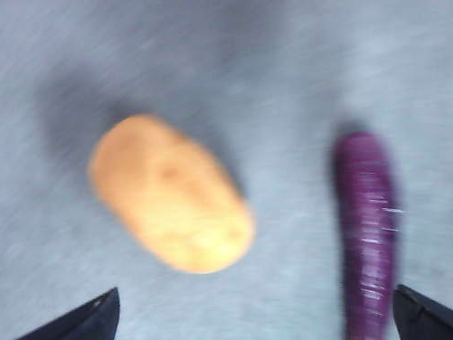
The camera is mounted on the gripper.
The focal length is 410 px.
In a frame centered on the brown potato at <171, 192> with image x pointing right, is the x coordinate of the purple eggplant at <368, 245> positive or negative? positive
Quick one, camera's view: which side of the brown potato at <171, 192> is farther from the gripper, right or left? left
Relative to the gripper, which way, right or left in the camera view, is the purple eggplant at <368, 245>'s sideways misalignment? right
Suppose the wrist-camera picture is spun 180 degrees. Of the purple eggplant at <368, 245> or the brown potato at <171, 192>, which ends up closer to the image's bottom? the brown potato
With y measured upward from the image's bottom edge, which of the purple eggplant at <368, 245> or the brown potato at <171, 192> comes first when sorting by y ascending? the purple eggplant
